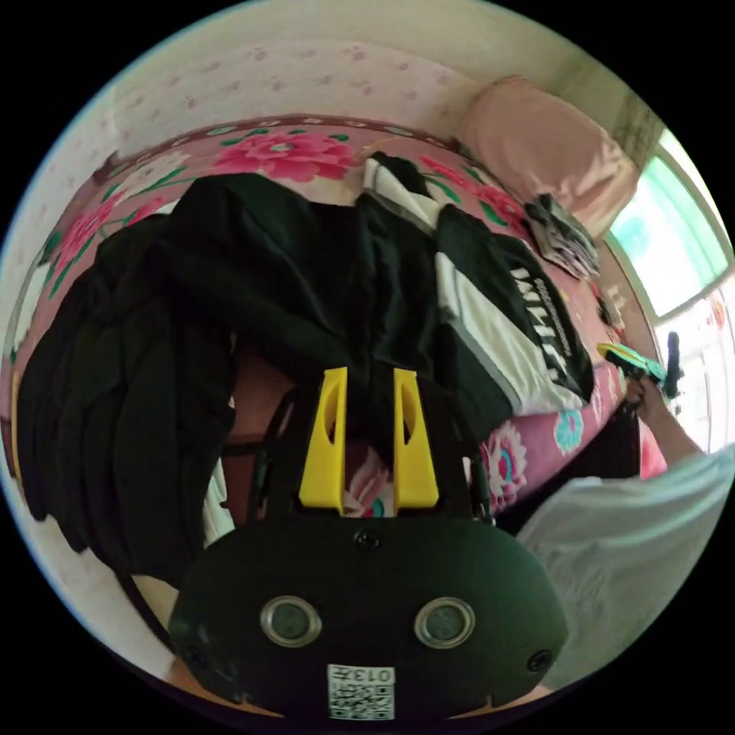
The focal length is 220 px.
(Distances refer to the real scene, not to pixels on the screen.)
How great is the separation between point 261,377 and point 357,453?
0.156m

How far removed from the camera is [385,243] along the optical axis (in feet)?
0.982

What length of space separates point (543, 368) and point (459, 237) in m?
0.346

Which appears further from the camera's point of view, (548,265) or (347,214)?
(548,265)

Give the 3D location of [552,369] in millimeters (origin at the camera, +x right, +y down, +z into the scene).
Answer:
(384, -11, 361)

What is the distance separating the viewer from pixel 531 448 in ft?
1.140

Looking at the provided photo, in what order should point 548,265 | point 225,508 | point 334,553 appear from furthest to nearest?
point 548,265 > point 225,508 > point 334,553

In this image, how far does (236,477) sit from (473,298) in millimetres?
464

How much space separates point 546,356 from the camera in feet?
1.192

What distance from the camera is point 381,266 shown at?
11.36 inches

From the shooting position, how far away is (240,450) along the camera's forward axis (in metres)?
0.219

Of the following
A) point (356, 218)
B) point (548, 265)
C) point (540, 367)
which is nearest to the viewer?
point (356, 218)

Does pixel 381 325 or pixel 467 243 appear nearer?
pixel 381 325

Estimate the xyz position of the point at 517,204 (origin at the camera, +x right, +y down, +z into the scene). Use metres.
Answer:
(0.827, -0.956, 0.810)

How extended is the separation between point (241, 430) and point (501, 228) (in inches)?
37.66

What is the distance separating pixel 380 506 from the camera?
250 mm

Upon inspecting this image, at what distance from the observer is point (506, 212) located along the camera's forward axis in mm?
695

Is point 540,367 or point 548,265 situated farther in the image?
point 548,265

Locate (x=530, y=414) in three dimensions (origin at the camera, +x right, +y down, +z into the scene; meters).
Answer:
(0.326, 0.082, 0.366)

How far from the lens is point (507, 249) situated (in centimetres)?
48.1

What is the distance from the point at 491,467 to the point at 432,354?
21.8cm

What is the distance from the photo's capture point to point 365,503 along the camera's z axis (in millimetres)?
246

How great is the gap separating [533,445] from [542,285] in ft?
1.452
